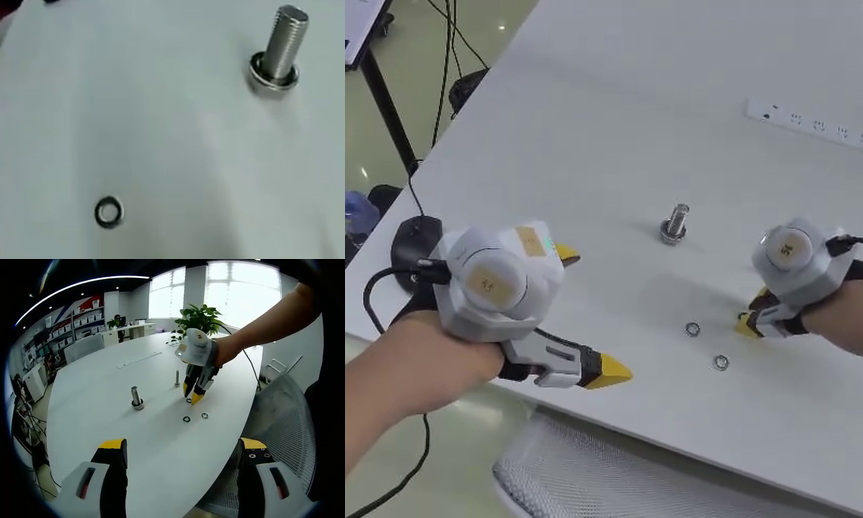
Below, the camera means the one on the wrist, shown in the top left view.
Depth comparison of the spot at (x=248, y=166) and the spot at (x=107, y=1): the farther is the spot at (x=107, y=1).
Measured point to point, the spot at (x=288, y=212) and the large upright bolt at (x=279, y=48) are 9.8 cm apart.
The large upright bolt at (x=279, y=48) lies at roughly 12.9 cm from the camera.
